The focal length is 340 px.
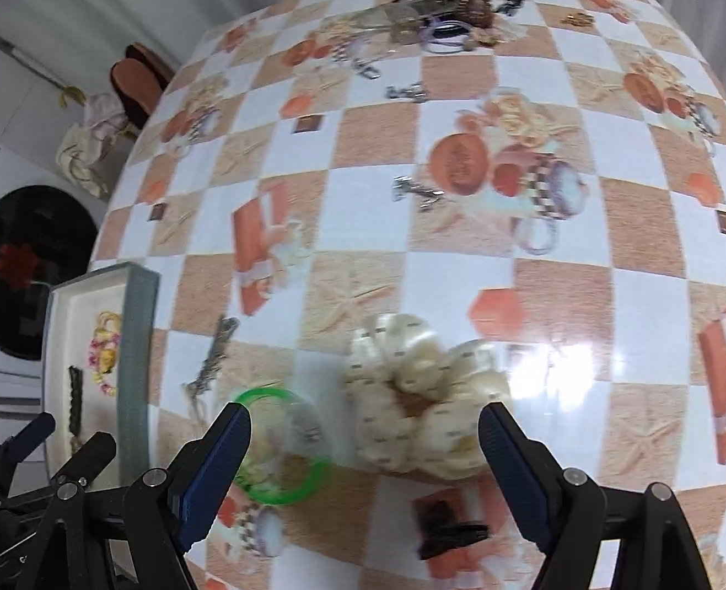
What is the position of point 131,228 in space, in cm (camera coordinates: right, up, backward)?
(-26.1, 8.0, -31.4)

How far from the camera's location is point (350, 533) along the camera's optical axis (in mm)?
171

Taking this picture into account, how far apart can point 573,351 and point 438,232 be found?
108 mm

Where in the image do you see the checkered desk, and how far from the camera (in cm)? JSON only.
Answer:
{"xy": [372, 174], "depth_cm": 23.2}

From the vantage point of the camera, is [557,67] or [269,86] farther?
[269,86]

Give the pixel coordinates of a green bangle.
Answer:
(284, 449)

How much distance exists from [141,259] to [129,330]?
91 mm

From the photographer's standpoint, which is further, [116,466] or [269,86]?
[269,86]

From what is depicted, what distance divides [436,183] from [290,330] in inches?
5.40

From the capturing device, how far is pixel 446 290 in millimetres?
194

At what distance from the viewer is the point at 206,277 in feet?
0.84

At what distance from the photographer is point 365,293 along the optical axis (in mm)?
210

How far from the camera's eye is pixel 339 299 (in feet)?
0.70

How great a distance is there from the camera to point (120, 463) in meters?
0.20

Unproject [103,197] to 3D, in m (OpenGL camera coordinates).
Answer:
(-0.841, 0.337, -0.837)

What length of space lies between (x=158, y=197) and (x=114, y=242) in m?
0.08

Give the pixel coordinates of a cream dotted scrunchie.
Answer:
[422,411]

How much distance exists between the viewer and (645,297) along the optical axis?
15.3 cm

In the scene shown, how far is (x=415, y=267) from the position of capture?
0.20 metres

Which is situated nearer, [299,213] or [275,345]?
[275,345]
